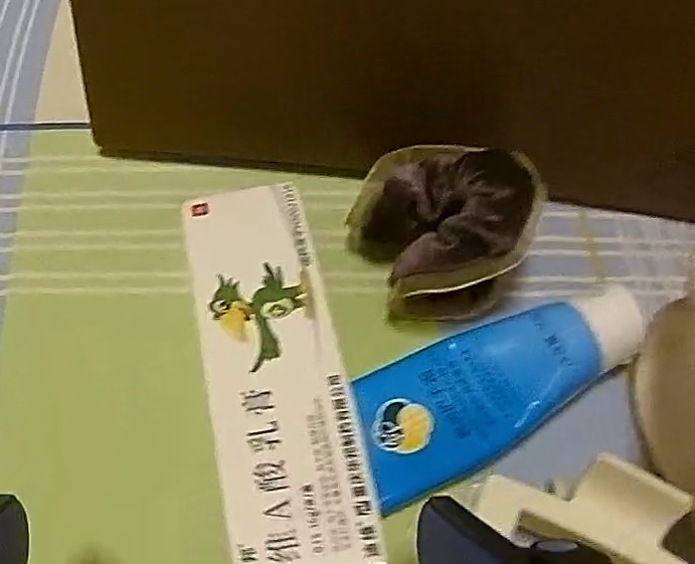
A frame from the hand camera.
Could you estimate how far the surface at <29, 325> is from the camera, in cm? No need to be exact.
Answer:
23 cm.
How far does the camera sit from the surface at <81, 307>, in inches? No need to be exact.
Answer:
9 in.
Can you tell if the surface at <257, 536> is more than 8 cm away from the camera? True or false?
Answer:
True.
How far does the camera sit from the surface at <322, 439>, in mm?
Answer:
193 mm.
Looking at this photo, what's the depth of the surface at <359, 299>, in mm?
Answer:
257 mm.
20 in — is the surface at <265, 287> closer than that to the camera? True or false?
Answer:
True.
